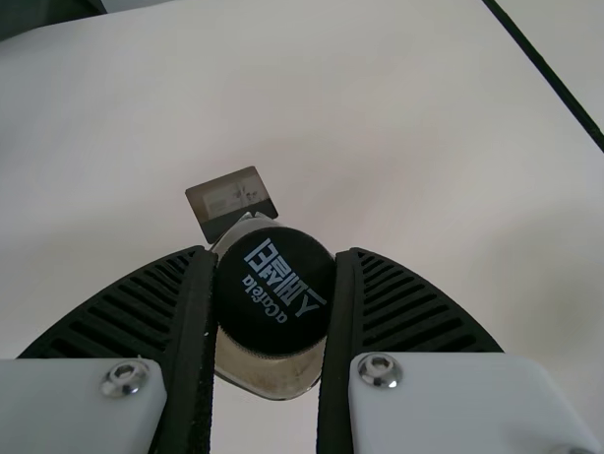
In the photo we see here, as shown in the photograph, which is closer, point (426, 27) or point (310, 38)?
point (310, 38)

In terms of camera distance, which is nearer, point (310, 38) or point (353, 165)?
point (353, 165)

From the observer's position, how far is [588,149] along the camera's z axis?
400 mm

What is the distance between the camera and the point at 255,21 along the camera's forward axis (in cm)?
38.7

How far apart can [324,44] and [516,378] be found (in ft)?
1.274

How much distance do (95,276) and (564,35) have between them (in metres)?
0.570

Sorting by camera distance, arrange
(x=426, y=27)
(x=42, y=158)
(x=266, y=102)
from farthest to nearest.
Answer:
(x=426, y=27) → (x=266, y=102) → (x=42, y=158)

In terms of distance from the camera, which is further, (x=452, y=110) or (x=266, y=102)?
(x=452, y=110)

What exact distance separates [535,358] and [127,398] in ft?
1.113

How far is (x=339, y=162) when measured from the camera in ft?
1.129

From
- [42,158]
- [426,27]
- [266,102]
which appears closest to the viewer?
[42,158]

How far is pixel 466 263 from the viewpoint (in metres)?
0.329

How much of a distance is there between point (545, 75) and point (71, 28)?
496mm

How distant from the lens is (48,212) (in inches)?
11.29

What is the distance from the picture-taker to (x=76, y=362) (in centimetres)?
6.8

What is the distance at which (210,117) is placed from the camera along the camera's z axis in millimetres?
339

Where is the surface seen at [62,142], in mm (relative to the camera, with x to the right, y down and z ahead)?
(-194, -69, 308)

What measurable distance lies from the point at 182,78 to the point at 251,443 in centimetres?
30.5

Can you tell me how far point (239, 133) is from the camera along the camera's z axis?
1.109 feet

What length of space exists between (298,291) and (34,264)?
249 mm

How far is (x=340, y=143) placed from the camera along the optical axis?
1.153 ft

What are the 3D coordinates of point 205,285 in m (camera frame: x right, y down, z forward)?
(-0.026, 0.016, 0.104)

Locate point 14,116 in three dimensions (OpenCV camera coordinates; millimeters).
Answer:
(-234, -90, 309)
